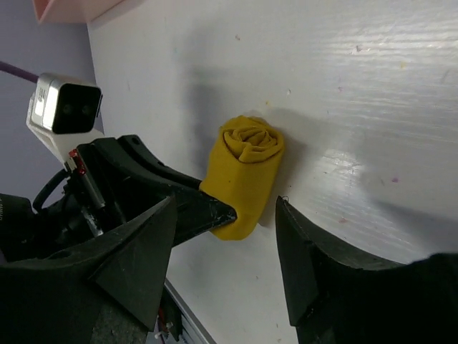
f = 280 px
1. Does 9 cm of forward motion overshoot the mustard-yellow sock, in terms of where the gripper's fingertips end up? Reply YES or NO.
YES
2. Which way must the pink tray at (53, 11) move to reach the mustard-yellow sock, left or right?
Right
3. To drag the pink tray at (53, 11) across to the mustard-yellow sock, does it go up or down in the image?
Down
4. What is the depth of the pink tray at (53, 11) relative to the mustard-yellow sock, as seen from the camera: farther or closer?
Farther
